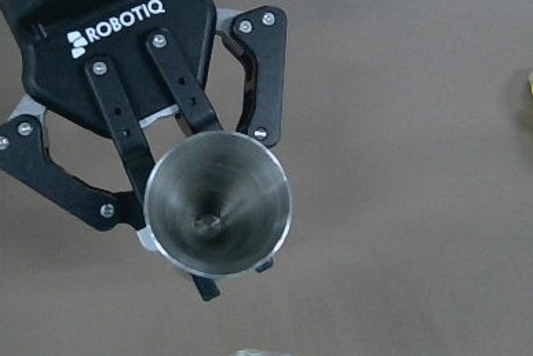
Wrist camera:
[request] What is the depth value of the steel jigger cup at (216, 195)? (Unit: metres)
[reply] 0.249 metres.
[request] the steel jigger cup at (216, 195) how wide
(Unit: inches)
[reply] Somewhere near 1.9 inches.
